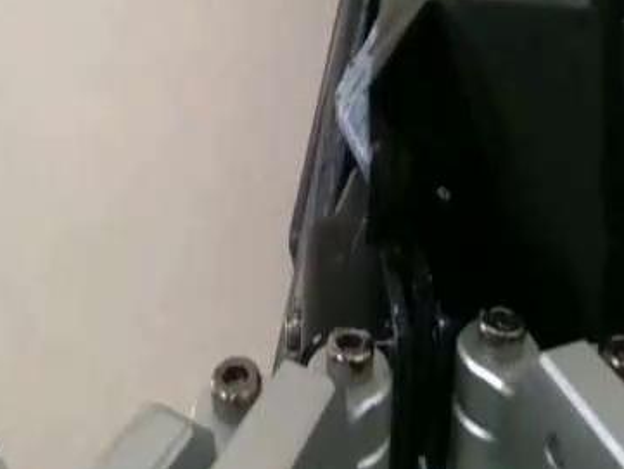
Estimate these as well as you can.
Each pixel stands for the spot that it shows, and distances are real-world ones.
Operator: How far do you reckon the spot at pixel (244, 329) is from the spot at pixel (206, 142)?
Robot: ~9.5 centimetres.
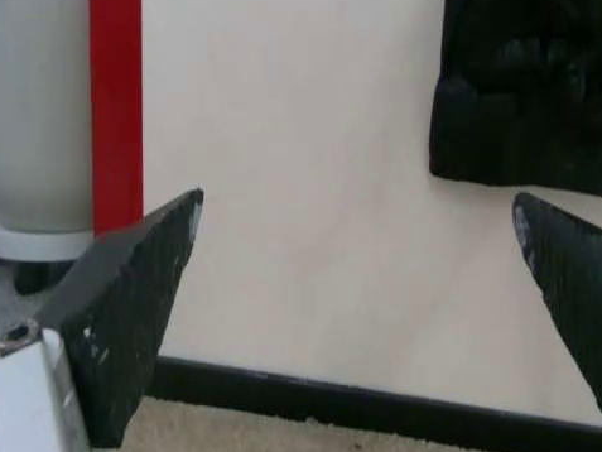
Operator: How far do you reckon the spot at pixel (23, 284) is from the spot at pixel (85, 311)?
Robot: ~97.0 centimetres.
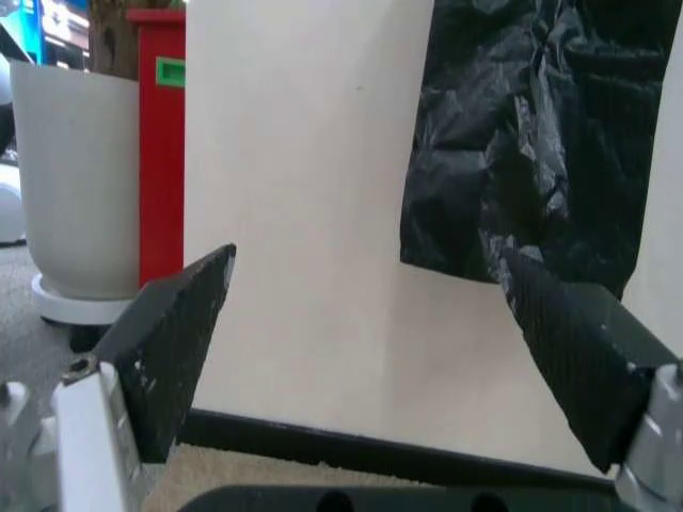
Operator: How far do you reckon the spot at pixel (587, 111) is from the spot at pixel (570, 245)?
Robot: ~13.1 centimetres.
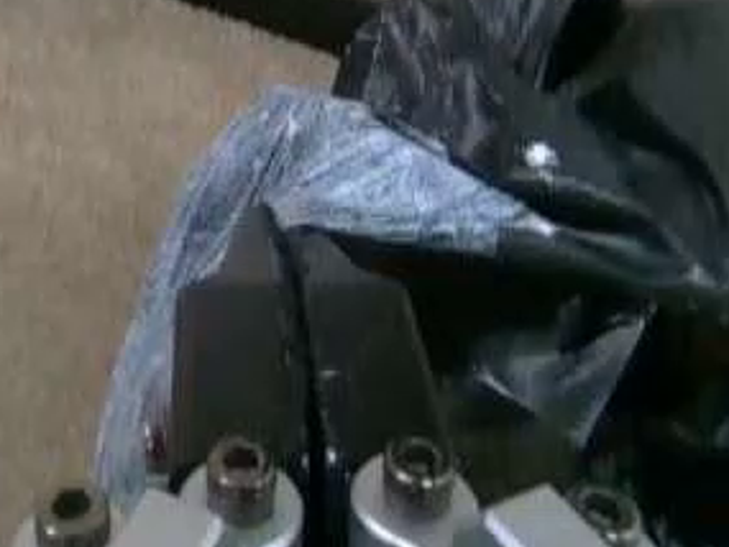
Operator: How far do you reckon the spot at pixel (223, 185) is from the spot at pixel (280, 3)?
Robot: ~54.7 centimetres.
